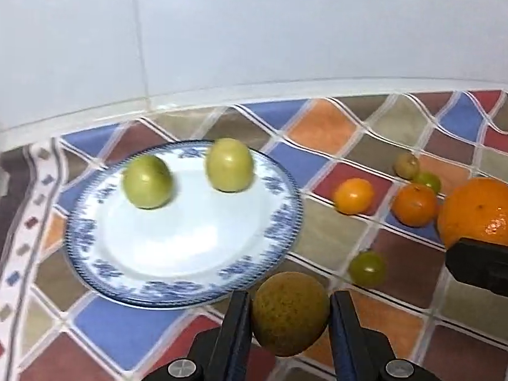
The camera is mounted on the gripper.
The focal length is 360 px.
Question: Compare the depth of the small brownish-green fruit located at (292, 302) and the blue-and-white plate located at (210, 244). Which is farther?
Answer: The blue-and-white plate, it's more distant.

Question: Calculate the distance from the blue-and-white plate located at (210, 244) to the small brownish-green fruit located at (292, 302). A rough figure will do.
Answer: Roughly 20 centimetres.

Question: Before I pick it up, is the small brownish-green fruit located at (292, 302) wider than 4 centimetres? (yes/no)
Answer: No

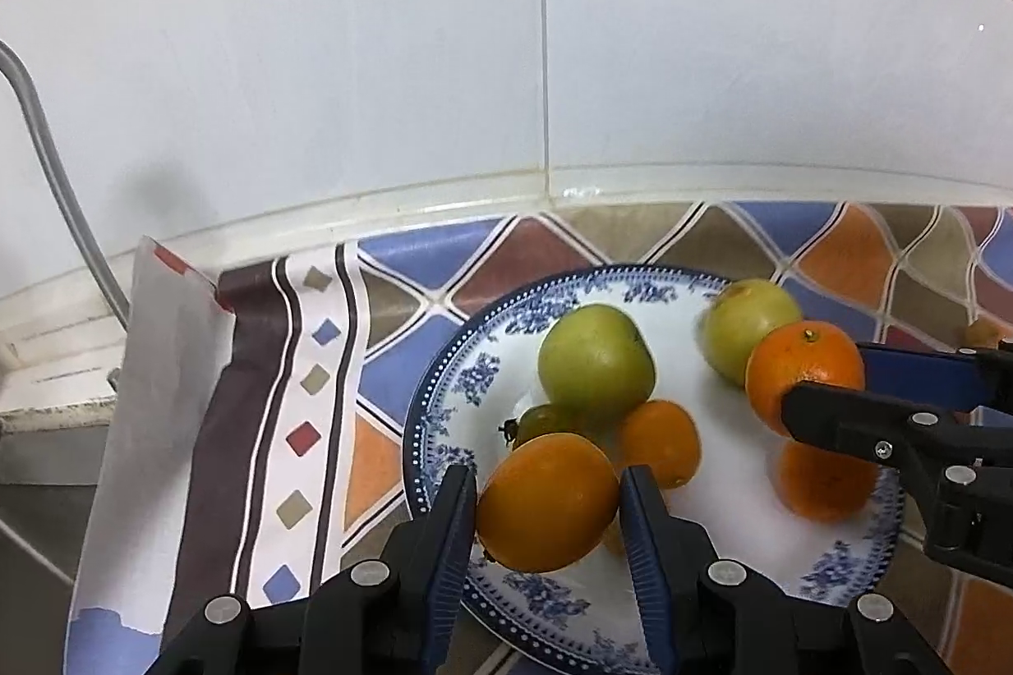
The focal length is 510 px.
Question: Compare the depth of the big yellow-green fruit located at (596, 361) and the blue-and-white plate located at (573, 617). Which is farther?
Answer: The big yellow-green fruit, it's more distant.

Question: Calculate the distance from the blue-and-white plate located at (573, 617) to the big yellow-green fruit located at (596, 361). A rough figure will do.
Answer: Roughly 9 centimetres.

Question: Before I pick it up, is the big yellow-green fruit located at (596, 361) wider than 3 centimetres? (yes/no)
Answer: Yes

